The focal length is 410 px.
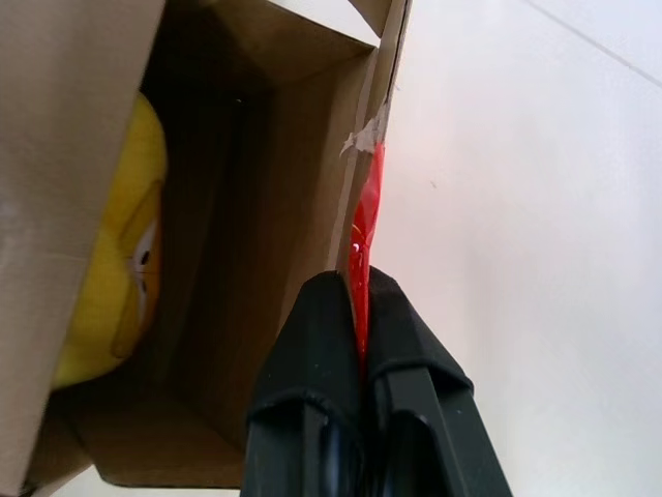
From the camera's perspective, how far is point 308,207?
125 millimetres

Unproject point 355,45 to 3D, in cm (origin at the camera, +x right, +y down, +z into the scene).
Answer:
(0.9, -6.0, 12.1)

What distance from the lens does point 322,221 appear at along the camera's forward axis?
0.116 metres

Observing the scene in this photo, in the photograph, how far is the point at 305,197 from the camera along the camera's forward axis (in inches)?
5.07

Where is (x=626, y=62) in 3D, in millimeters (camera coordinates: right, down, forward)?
(179, -108, 239)

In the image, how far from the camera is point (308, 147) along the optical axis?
5.32 inches

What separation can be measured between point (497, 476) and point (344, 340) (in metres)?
0.028

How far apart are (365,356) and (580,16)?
0.914 ft

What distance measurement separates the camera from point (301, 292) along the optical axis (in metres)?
0.074

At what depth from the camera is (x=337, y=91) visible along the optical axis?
0.423 ft

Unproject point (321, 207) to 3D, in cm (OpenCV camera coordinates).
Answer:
(-0.1, -1.1, 11.9)

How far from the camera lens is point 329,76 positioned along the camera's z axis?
0.135m

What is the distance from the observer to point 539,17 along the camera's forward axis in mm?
239

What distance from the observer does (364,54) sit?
0.396ft

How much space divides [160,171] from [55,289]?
0.071 meters
